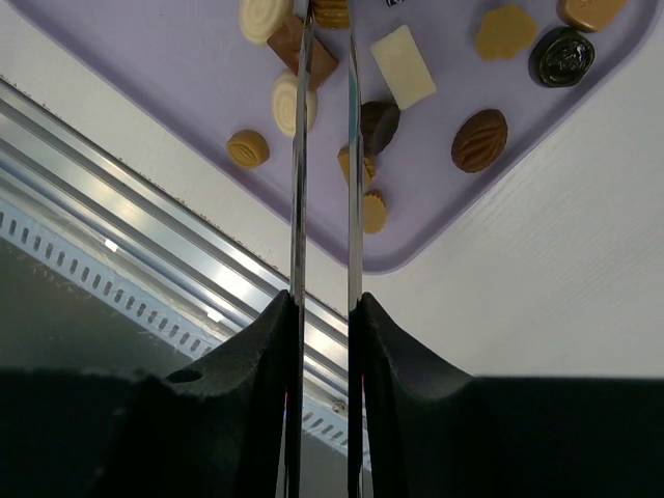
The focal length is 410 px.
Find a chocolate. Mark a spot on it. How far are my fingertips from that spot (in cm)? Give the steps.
Where the fingertips would meet: pixel (325, 297), depth ≈ 14.9 cm
Chocolate: pixel (563, 56), depth ≈ 19.3 cm
Ahead = object depth − fingertip depth = 19.3 − 14.9 = 4.4 cm
Right of the fingertips ≈ 11.3 cm
Down from the fingertips ≈ -11.0 cm
Total distance = √(ahead² + right² + down²) = √(4.4² + 11.3² + (-11.0)²) = 16.4 cm
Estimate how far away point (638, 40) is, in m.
0.19
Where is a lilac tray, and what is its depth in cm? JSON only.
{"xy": [178, 56], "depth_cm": 24.0}
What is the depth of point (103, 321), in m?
0.36
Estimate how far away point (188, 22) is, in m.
0.23
